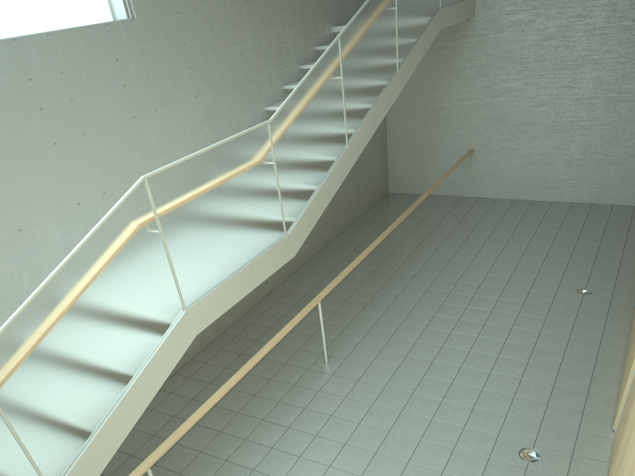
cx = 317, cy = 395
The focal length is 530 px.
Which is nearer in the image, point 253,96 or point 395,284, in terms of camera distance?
point 253,96

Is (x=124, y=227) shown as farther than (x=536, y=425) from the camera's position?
No

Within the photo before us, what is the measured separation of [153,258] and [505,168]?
26.0 ft

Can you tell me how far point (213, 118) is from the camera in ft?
19.9

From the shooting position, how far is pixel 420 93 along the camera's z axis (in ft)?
30.8

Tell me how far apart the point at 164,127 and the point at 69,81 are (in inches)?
43.5

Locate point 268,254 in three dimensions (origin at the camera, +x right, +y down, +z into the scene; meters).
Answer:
(-0.45, -1.32, 4.90)

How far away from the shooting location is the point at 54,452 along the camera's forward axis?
3.37 metres

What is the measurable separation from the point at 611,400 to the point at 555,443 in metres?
0.89

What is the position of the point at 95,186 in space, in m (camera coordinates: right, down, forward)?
(-2.08, -1.95, 4.93)

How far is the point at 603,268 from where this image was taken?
724 cm

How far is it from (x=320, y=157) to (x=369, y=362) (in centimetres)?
225

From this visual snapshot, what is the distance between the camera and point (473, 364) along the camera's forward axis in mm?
5868

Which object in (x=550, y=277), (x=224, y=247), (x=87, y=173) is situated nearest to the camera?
(x=224, y=247)

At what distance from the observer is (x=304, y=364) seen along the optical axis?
246 inches

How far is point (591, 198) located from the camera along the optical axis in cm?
905

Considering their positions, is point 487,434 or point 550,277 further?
point 550,277

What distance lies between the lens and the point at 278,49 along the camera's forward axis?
6.77 meters

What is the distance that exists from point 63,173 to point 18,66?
816mm

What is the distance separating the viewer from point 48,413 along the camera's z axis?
129 inches

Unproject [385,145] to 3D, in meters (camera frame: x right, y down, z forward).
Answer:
(1.31, -4.81, 10.15)

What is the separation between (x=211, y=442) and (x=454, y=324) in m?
3.32

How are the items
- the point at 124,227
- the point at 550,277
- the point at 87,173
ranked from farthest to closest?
the point at 550,277
the point at 87,173
the point at 124,227
